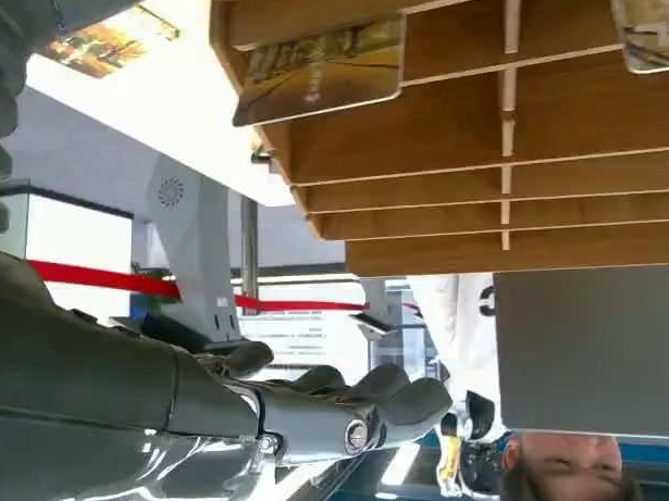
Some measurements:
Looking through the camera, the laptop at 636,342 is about 339 mm away.
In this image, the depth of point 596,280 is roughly 359 mm.
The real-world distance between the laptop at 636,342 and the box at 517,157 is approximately 220 mm.
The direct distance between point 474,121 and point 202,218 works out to 1351 mm.
